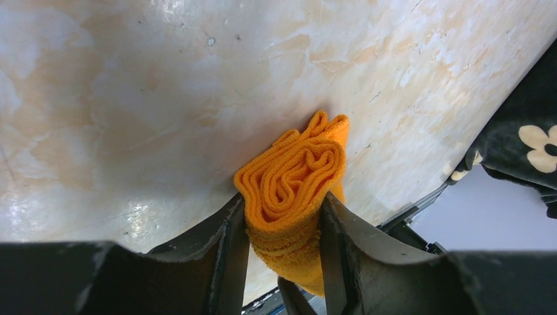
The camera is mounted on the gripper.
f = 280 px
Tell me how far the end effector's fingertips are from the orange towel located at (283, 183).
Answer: 2.3 cm
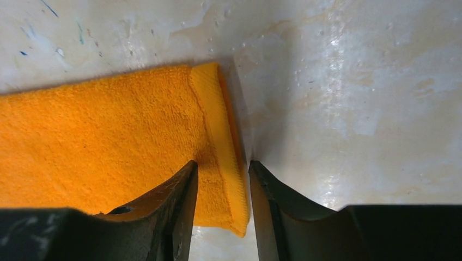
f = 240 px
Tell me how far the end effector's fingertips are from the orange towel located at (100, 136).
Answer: 8.6 cm
